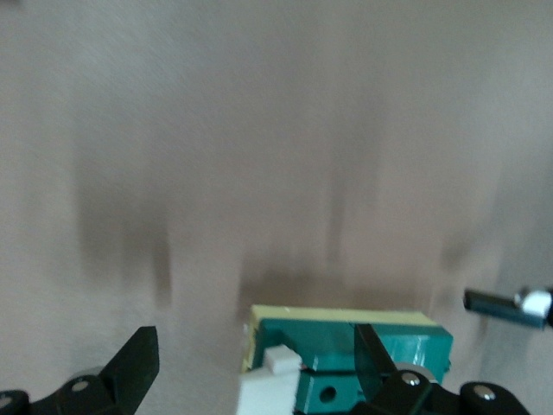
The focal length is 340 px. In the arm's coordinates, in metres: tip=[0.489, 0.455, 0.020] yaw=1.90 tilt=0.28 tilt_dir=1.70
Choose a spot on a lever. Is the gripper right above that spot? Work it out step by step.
Lever: pixel (269, 390)
Going straight down, the gripper lands at: (253, 323)
Gap right in the picture ~ 0.001 m
Gap up in the picture ~ -0.017 m
Picture right, in the arm's axes = (cos(yaw), sin(yaw)) = (cos(1.90), sin(1.90)) = (-0.323, 0.946)
Picture up, in the arm's axes = (-sin(yaw), cos(yaw)) = (-0.946, -0.323)
Move = gap right * picture right + gap up * picture up = 0.001 * (-0.323, 0.946) + (-0.017) * (-0.946, -0.323) = (0.016, 0.006) m
Target = tip + move = (0.489, 0.455) + (0.016, 0.006) = (0.505, 0.461) m
Distance to move = sqrt(0.016**2 + 0.006**2) = 0.017 m
Lined up (within 0.02 m)? 0.017 < 0.02, so yes
